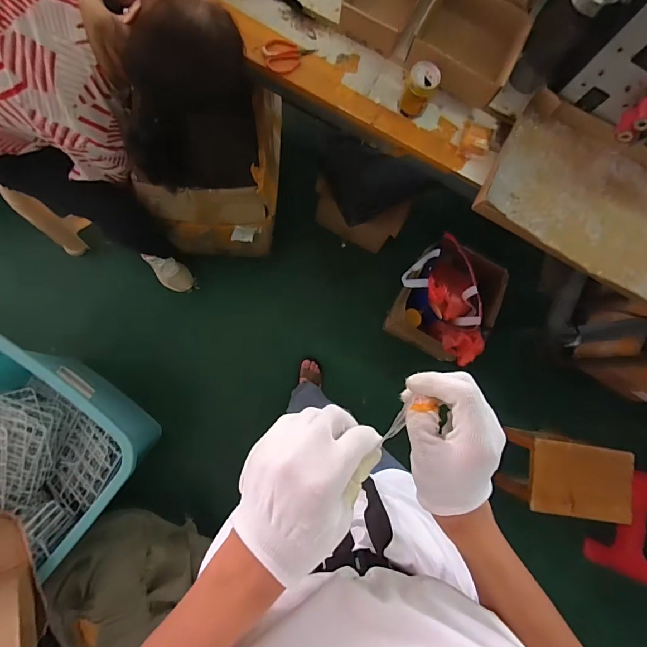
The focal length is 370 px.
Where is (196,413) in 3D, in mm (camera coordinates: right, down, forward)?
(-450, 316, 1320)

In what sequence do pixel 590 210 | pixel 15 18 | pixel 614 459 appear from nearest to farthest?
pixel 15 18
pixel 590 210
pixel 614 459

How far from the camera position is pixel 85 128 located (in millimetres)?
705

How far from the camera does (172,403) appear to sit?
53.08 inches

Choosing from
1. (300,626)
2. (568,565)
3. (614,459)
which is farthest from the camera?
(568,565)

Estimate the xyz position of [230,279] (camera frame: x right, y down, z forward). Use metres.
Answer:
(-0.332, -0.159, 1.338)

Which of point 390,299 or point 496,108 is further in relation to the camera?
point 390,299

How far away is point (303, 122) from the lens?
1.25 meters

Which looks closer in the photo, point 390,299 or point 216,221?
point 216,221

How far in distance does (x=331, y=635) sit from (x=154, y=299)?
1308 mm

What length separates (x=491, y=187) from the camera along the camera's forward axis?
76.9 centimetres

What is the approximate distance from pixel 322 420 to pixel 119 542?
1018mm

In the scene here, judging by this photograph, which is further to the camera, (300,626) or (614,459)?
(614,459)

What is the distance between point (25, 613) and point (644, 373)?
1.71 m

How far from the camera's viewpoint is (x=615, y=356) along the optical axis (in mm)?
1158

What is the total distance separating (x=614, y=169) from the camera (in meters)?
0.77

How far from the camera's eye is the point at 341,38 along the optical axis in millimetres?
790

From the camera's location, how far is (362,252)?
137.7 centimetres

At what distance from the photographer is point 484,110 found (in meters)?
0.80

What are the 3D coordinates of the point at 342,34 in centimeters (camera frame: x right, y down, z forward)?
(4.1, -61.0, 78.9)

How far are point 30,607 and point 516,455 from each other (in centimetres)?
153.8

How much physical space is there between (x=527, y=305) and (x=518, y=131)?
2.485ft

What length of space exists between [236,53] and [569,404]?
1.44 m
